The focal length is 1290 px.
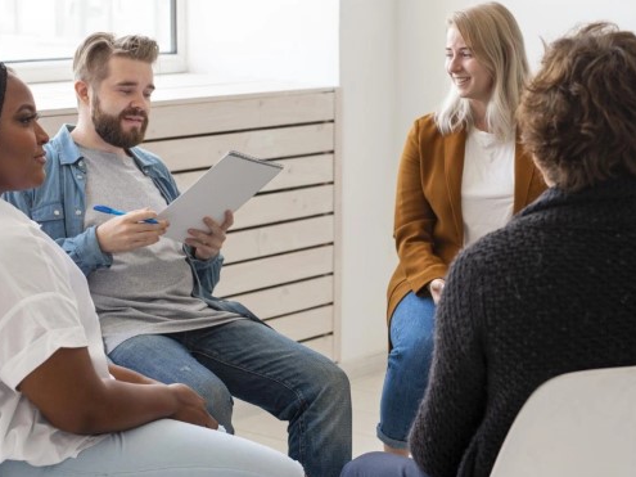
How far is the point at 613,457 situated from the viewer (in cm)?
164

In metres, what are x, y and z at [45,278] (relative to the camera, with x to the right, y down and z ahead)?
(-0.39, 0.06, 1.87)

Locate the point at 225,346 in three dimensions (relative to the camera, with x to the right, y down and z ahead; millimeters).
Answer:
(-197, 230, 2768)

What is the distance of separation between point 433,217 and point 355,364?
4.58 ft

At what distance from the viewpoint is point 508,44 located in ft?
9.97

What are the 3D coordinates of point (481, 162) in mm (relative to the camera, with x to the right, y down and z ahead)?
(392, -182, 3079)

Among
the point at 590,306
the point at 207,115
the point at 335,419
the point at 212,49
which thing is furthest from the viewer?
the point at 212,49

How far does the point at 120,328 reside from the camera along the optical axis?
2.68 metres

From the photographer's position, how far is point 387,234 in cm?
447

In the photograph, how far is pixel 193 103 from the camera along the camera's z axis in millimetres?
3699

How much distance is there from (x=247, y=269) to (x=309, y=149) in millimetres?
447

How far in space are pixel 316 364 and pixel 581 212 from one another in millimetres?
1214

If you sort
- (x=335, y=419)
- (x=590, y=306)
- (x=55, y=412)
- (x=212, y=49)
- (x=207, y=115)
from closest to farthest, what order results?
(x=590, y=306) < (x=55, y=412) < (x=335, y=419) < (x=207, y=115) < (x=212, y=49)

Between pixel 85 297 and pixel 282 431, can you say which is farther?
pixel 282 431

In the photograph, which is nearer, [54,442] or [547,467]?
[547,467]

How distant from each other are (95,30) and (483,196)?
1.77 meters

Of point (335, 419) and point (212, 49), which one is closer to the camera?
point (335, 419)

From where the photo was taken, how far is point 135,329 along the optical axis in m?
2.69

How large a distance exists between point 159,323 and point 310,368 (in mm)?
330

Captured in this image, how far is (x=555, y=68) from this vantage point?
5.58 feet

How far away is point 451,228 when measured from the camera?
10.0ft

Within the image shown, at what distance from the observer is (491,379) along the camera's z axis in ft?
5.40

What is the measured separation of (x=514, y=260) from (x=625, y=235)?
0.15 m
